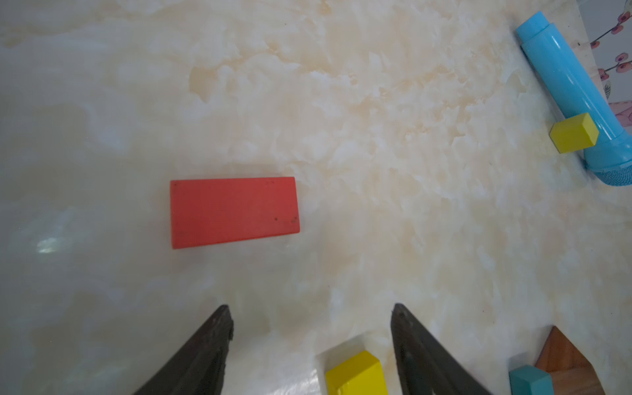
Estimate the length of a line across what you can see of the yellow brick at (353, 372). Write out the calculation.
True size ≈ 3.2 cm
Edges: (326, 372), (382, 372)
Apparent size = 382 − 326 = 56 px
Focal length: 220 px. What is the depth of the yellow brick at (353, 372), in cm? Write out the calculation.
Distance from the camera = focal length × true size / apparent size = 220 × 3.2 / 56 = 12.6 cm
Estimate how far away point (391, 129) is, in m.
0.177
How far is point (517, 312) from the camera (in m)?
0.200
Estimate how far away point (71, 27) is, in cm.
10.7
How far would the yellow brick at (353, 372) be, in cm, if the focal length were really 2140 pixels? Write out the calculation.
Distance from the camera = focal length × true size / apparent size = 2140 × 3.2 / 56 = 122.3 cm
